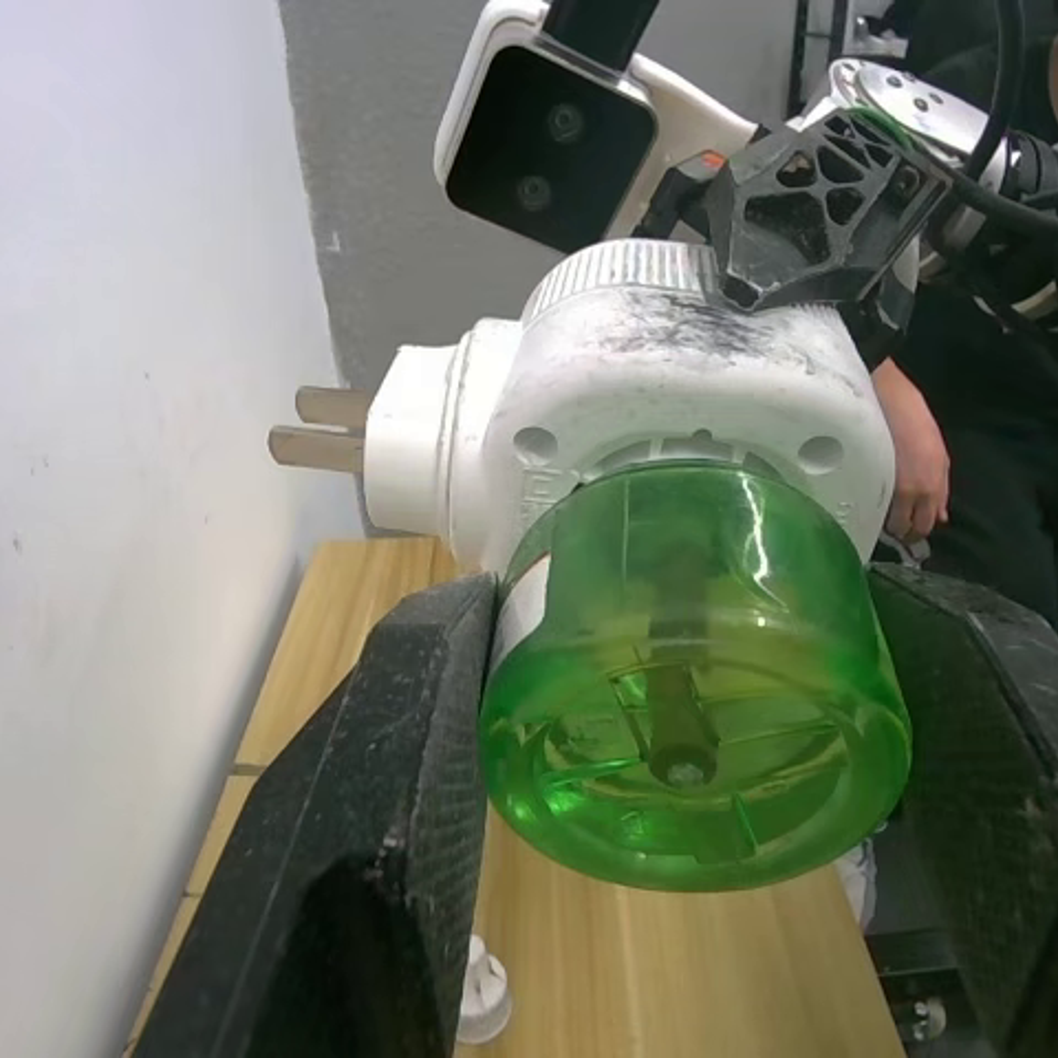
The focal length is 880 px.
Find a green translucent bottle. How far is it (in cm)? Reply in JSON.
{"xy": [697, 732], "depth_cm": 8.0}
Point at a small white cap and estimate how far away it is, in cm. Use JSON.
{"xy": [488, 990], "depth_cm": 31.4}
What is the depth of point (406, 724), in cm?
6.7
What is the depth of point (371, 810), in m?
0.06
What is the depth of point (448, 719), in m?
0.07
